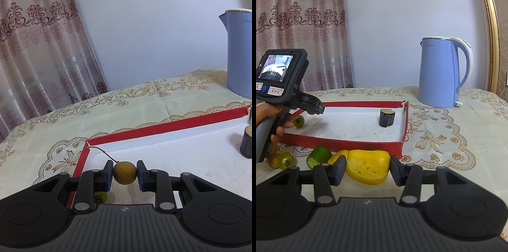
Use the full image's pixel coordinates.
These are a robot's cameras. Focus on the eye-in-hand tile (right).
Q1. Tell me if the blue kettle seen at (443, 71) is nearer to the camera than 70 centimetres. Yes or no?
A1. yes

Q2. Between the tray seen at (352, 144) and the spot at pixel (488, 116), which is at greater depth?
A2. spot at pixel (488, 116)

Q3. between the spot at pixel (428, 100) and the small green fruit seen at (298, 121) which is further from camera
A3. spot at pixel (428, 100)

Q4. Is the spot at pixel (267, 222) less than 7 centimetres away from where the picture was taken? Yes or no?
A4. yes

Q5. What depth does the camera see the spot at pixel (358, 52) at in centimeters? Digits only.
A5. 125.2

